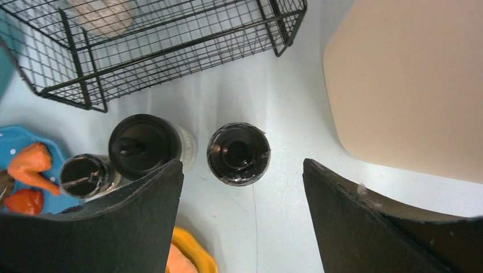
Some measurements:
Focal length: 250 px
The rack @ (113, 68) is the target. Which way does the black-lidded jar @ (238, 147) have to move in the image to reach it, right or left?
left
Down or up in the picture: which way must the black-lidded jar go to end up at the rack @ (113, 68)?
up
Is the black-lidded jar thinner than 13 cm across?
yes
